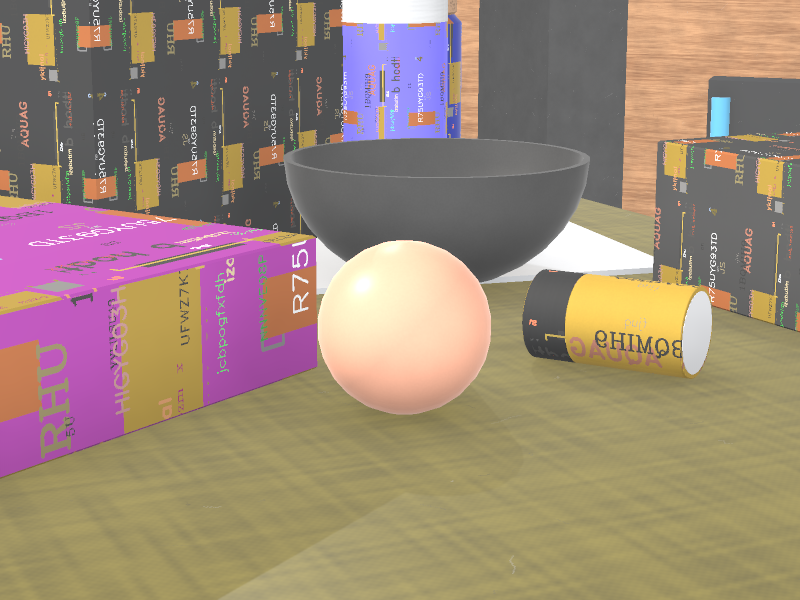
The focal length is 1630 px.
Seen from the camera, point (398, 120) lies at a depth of 916 mm.
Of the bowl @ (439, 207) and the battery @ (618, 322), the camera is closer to the battery.
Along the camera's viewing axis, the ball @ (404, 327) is 504 mm out.
